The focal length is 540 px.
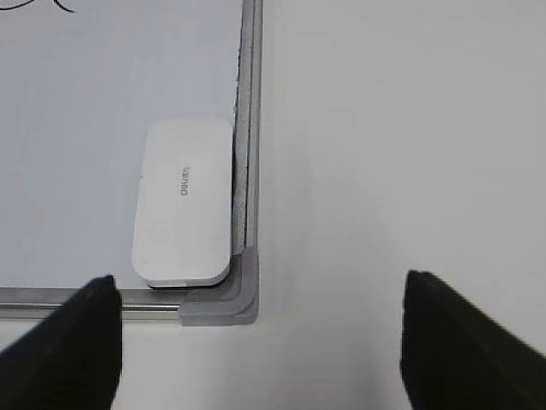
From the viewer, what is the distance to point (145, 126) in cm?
42.1

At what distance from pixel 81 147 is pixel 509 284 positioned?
317 millimetres

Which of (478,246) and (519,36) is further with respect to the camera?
(519,36)

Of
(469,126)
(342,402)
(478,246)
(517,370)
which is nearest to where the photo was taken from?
(517,370)

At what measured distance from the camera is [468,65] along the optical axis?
469mm

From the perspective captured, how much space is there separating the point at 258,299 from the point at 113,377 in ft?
0.771

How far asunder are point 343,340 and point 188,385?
9.7 cm

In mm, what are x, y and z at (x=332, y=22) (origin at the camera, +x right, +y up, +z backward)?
(55, 170, -503)

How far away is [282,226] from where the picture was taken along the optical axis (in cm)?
37.9

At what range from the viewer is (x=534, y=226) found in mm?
375

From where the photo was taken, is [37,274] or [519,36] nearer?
[37,274]

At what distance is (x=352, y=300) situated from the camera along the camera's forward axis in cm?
34.8

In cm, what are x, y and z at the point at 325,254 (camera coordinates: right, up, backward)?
(3.6, -3.4, -36.6)

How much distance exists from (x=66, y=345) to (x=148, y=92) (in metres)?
0.377

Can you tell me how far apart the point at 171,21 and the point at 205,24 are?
0.033 m

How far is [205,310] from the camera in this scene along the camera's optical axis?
32.9 cm

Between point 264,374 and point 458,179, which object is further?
point 458,179

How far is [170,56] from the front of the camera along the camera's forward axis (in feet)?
1.527

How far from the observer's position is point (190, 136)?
1.248ft

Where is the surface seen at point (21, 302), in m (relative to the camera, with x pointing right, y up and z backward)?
(-0.157, -0.061, -0.337)

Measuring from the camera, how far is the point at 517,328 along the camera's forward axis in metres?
0.335

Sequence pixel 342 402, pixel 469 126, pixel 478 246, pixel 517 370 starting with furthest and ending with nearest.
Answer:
pixel 469 126 > pixel 478 246 > pixel 342 402 > pixel 517 370

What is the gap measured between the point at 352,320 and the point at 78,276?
0.178 meters
